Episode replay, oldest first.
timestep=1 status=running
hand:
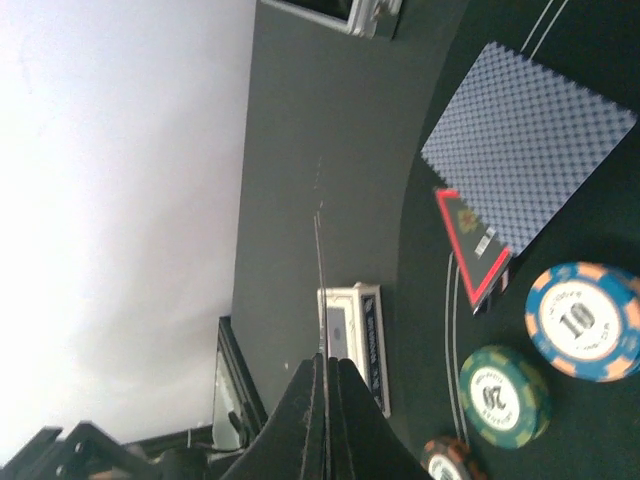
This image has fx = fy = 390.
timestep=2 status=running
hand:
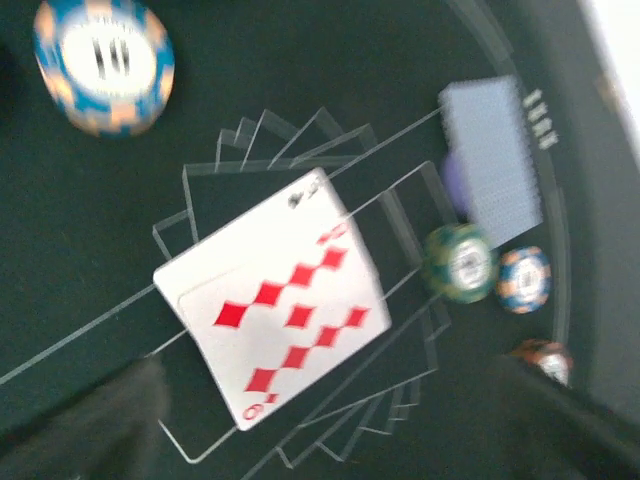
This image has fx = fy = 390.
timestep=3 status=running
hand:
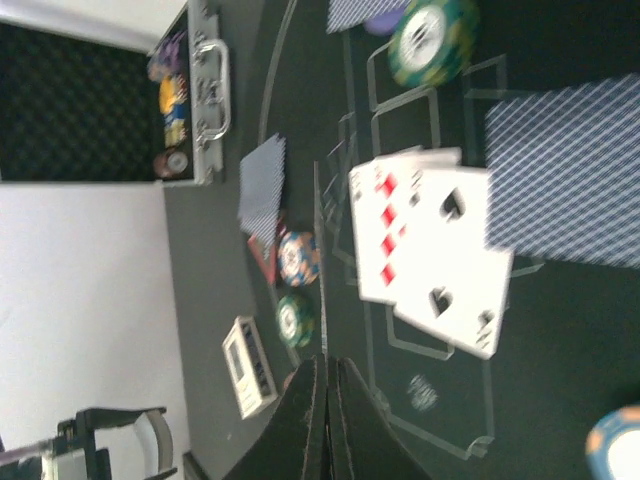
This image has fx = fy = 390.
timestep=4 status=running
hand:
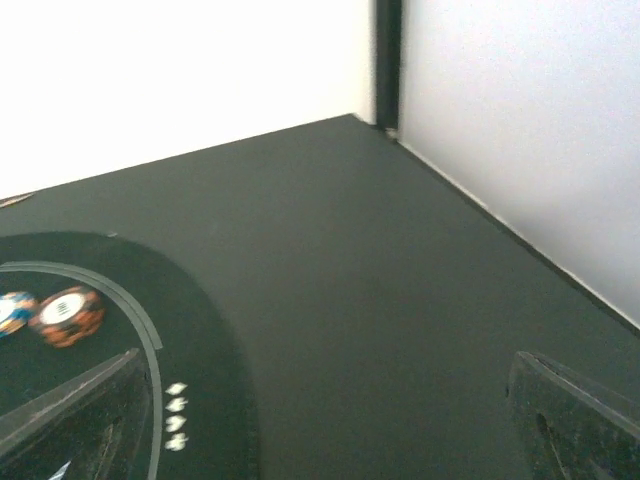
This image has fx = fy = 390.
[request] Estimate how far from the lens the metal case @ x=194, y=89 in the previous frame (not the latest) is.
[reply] The distance from the camera to the metal case @ x=194, y=89 in the previous frame (not the latest) comes out to 434 mm.
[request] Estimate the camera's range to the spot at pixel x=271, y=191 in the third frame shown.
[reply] Seen from the camera, the spot at pixel x=271, y=191 in the third frame shown lies at a depth of 342 mm.
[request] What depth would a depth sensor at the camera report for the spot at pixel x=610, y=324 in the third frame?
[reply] The camera is separated from the spot at pixel x=610, y=324 in the third frame by 141 mm.
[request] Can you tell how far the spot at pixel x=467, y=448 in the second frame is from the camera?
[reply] Looking through the camera, the spot at pixel x=467, y=448 in the second frame is about 221 mm away.
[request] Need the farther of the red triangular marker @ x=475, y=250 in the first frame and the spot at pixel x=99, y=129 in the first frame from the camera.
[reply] Of the red triangular marker @ x=475, y=250 in the first frame and the spot at pixel x=99, y=129 in the first frame, the one sitting further away is the spot at pixel x=99, y=129 in the first frame.
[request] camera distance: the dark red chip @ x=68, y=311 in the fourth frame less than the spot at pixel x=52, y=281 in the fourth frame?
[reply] Yes.
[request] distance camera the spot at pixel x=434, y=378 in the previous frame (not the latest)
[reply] The range from the camera to the spot at pixel x=434, y=378 in the previous frame (not the latest) is 213 mm.
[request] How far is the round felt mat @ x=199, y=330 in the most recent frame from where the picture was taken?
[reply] The round felt mat @ x=199, y=330 in the most recent frame is at a depth of 263 mm.
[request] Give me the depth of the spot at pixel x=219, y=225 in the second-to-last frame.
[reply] The spot at pixel x=219, y=225 in the second-to-last frame appears at a camera distance of 495 mm.
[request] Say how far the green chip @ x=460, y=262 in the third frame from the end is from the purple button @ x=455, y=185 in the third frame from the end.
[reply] From the green chip @ x=460, y=262 in the third frame from the end to the purple button @ x=455, y=185 in the third frame from the end it is 47 mm.
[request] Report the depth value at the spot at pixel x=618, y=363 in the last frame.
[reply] The depth of the spot at pixel x=618, y=363 in the last frame is 217 mm.
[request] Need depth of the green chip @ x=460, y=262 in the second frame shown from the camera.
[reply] The camera sees the green chip @ x=460, y=262 in the second frame shown at a depth of 198 mm.
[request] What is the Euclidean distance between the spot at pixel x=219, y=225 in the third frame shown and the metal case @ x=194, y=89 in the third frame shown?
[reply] The actual distance between the spot at pixel x=219, y=225 in the third frame shown and the metal case @ x=194, y=89 in the third frame shown is close to 162 mm.
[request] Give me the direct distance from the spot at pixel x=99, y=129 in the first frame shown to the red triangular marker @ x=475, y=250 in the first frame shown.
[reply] The spot at pixel x=99, y=129 in the first frame shown and the red triangular marker @ x=475, y=250 in the first frame shown sit about 558 mm from each other.
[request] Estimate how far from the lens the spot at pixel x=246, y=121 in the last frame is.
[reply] Relative to the camera, the spot at pixel x=246, y=121 in the last frame sits at a depth of 492 mm.
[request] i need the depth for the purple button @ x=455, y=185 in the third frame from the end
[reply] The depth at the purple button @ x=455, y=185 in the third frame from the end is 219 mm.
